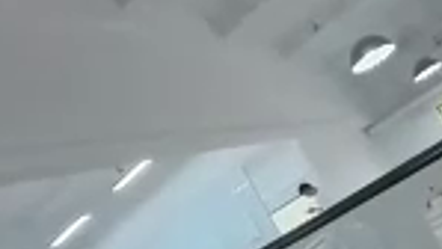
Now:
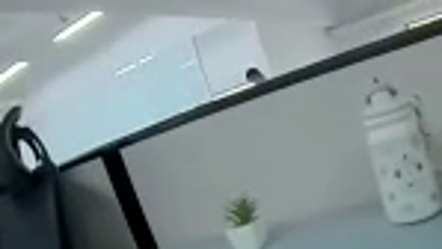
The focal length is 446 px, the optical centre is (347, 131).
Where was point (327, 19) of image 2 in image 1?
[363, 119]
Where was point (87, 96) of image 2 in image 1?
[154, 237]
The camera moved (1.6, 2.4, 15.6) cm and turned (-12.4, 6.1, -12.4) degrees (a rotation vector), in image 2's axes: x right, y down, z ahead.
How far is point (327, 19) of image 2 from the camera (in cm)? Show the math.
Match in image 1: (363, 119)
Lens distortion: small
Corrected for the turn = (363, 119) rotated by (12.4, -6.1, 12.4) degrees = (328, 20)
Parallax in x = 328 - 327 = 1 px, too small to triangulate
Depth ≈ 671.3 cm
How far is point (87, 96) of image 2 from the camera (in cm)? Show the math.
Match in image 1: (154, 237)
Lens distortion: too large to triangulate
Depth ≈ 571.7 cm
